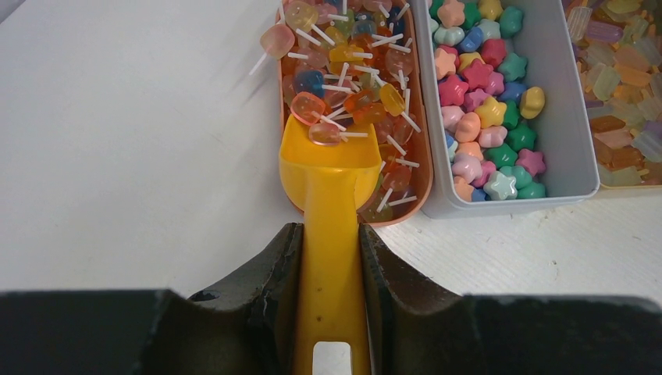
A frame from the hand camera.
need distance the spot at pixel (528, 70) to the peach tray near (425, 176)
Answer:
The distance separating the spot at pixel (528, 70) and the peach tray near (425, 176) is roughly 14.1 cm.
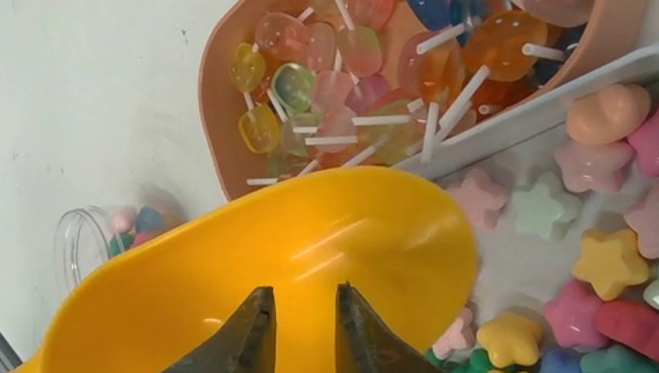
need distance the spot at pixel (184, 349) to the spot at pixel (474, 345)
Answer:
The distance separating the spot at pixel (184, 349) and the spot at pixel (474, 345) is roughly 12.1 cm.
